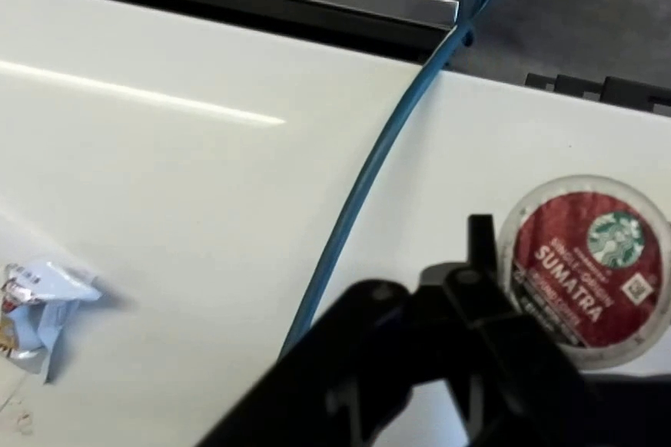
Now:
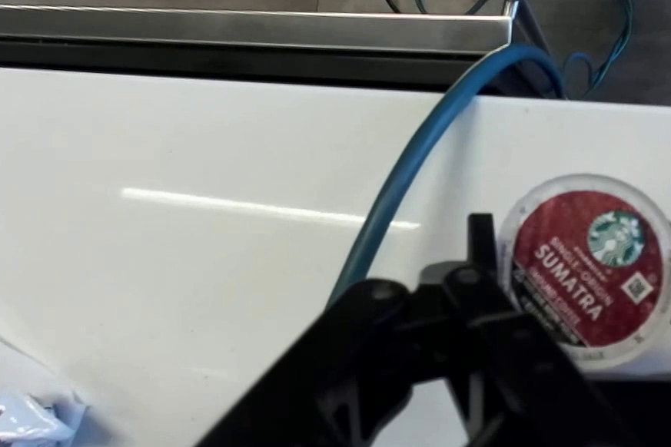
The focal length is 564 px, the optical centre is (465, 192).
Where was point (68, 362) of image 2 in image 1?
[75, 243]
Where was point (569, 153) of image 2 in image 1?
[499, 120]
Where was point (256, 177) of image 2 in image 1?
[260, 109]
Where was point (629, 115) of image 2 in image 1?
[540, 100]
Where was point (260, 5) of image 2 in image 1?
out of view
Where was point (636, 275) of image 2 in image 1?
moved
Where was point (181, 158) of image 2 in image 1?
[191, 86]
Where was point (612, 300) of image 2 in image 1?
moved
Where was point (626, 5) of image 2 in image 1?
out of view
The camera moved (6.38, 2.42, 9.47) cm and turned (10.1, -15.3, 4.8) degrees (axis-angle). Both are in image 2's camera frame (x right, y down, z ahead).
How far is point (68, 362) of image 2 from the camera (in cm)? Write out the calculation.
Same point in image 1: (75, 243)
Lens distortion: small
Without the rotation = (75, 243) rotated by (-10.1, 15.3, -4.8) degrees = (267, 357)
Shift in x = 267 − 68 = 199 px
Pixels from centre = 267 − 465 = -198 px
Depth = (focal length × move right − pixels from centre × move ahead) / shift = (564 × 6.38 − (-198) × 9.47) / 199 = (3598.32 − (-1875.06)) / 199 = 5473.38 / 199 = 27.5 cm
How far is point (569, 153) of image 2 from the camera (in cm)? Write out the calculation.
Same point in image 1: (499, 120)
Lens distortion: small
Without the rotation = (499, 120) rotated by (-10.1, 15.3, -4.8) degrees = (653, 210)
Shift in x = 653 − 569 = 84 px
Pixels from centre = 653 − 465 = 188 px
Depth = (focal length × move right − pixels from centre × move ahead) / shift = (564 × 6.38 − 188 × 9.47) / 84 = (3598.32 − 1780.36) / 84 = 1817.96 / 84 = 21.6 cm
